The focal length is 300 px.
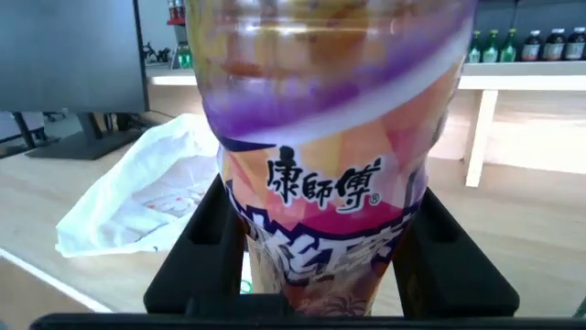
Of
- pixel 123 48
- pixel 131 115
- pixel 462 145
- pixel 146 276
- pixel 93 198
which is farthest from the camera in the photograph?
pixel 131 115

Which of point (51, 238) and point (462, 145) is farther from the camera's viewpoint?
point (462, 145)

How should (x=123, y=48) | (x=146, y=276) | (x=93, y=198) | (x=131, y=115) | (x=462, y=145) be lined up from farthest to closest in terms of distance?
(x=131, y=115), (x=123, y=48), (x=462, y=145), (x=93, y=198), (x=146, y=276)

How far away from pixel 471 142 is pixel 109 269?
1.874ft

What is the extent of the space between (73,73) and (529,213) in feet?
3.265

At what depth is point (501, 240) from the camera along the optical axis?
364 millimetres

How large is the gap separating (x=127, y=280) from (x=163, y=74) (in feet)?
1.720

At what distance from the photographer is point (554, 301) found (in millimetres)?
288

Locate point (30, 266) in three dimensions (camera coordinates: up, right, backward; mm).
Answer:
(-137, -365, -416)

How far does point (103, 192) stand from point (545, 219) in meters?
0.625

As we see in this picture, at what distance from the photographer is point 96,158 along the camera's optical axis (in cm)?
74.6

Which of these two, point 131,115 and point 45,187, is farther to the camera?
point 131,115

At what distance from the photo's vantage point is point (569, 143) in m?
0.474

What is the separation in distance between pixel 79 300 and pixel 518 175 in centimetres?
65.6

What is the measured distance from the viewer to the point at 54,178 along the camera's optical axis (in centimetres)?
66.4

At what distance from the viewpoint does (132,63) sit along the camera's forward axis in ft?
2.274

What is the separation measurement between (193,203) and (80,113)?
0.543 m

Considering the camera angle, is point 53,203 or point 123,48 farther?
point 123,48

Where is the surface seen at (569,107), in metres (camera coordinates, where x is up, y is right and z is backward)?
(0.090, 0.417, -0.453)

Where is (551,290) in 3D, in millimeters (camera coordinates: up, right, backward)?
(-121, 255, -298)

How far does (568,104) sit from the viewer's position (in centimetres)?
45.1

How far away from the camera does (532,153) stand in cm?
49.8

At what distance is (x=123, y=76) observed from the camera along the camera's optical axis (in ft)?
2.323
